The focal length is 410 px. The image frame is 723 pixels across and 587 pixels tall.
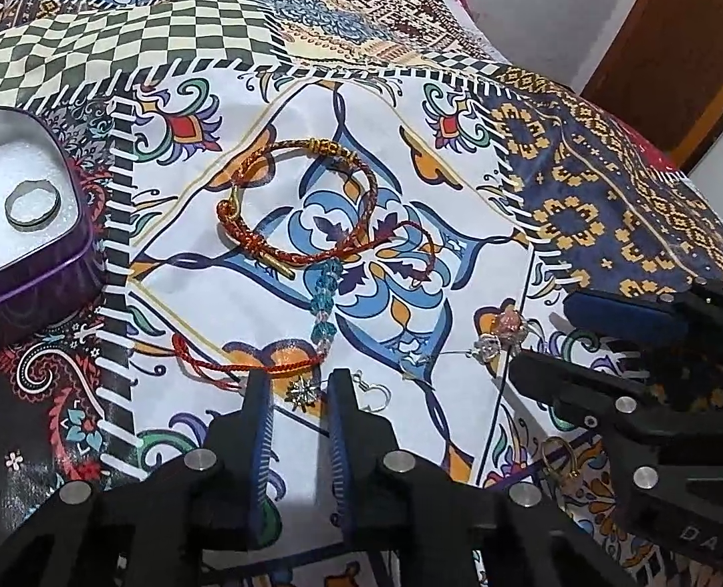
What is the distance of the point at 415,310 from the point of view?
0.512 ft

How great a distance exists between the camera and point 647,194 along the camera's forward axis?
0.688ft

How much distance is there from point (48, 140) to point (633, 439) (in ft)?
0.695

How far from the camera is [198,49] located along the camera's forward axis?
0.549 feet

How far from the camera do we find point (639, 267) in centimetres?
17.5

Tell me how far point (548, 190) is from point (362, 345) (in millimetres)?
159

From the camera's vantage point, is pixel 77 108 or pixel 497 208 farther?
pixel 497 208

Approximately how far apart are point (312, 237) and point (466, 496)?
4.48 inches

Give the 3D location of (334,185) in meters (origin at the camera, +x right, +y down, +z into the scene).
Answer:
(-0.011, -0.046, 0.171)

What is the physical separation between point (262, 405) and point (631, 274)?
18.1 cm

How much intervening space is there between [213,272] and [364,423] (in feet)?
0.246

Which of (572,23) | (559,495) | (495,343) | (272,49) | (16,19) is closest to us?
(559,495)

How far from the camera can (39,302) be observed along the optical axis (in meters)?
0.096

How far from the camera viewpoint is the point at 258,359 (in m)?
0.126

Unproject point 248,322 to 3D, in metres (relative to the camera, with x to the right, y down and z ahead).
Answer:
(-0.037, 0.010, 0.131)

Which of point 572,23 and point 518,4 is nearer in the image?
point 518,4

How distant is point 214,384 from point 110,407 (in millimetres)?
33

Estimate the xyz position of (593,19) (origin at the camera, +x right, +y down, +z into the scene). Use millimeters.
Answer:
(1259, -1363, 1508)

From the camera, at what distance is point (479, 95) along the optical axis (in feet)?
0.758

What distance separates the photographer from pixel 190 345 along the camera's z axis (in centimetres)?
11.9

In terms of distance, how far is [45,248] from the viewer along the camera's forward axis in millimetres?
88

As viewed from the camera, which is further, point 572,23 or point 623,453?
point 572,23

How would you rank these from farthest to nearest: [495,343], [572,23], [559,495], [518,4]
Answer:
[572,23] > [518,4] > [495,343] > [559,495]
